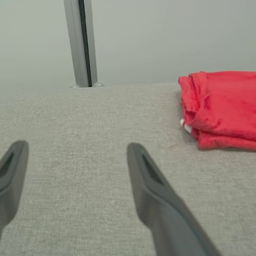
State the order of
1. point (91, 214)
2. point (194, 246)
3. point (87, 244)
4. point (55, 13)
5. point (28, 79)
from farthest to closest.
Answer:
point (28, 79) > point (55, 13) > point (91, 214) > point (87, 244) > point (194, 246)

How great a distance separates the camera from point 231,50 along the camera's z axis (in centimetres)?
70.4

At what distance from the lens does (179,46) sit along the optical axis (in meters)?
0.694

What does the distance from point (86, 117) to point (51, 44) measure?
42.8 centimetres

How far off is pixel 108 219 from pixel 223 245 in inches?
3.25

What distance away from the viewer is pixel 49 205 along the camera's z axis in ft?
0.679

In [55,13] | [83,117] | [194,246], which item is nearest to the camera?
[194,246]

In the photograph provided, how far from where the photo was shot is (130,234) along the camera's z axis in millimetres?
189

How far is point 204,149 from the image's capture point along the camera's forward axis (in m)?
0.271

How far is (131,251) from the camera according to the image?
0.179m

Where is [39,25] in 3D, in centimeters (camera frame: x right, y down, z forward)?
(-23.0, -27.1, 64.2)

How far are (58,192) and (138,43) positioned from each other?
55.0 centimetres

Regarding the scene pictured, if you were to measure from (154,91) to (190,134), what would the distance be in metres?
0.137

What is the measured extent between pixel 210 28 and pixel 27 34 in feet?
1.545

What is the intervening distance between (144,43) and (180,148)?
47.9 cm

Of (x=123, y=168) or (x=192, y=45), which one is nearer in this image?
(x=123, y=168)

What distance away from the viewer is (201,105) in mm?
270

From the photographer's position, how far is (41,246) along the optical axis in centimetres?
17.7

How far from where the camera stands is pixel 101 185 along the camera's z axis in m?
0.226

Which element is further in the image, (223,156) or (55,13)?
(55,13)

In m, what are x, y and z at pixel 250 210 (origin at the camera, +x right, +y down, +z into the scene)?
(0.093, 0.063, 0.212)

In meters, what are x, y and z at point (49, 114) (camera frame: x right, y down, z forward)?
(-0.109, -0.020, 0.342)

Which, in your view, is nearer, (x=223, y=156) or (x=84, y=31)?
(x=223, y=156)
